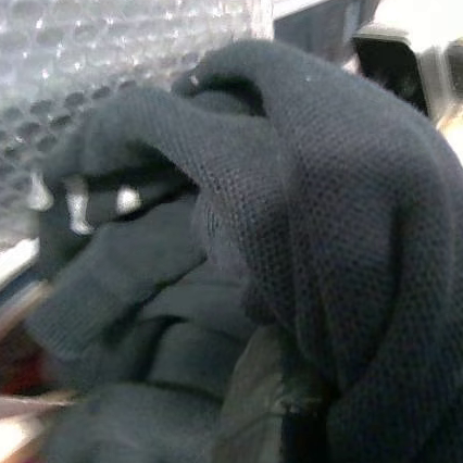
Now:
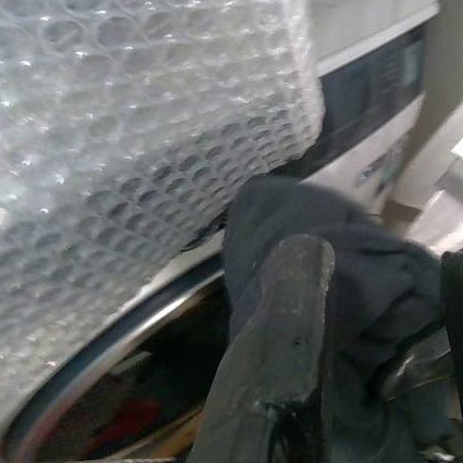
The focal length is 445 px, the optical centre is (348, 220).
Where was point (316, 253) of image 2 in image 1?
on the gripper
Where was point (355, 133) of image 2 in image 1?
hidden
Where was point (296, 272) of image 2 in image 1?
on the gripper
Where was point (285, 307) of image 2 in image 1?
on the gripper
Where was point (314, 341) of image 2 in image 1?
on the gripper
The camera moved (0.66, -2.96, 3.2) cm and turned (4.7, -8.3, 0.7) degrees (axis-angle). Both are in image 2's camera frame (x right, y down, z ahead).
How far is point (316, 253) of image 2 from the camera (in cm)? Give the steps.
Same point in image 1: it moves with the camera, so can't triangulate
Estimated depth ≈ 8.3 cm
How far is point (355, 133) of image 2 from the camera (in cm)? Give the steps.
Same point in image 1: hidden, so can't triangulate
Estimated depth ≈ 39.6 cm
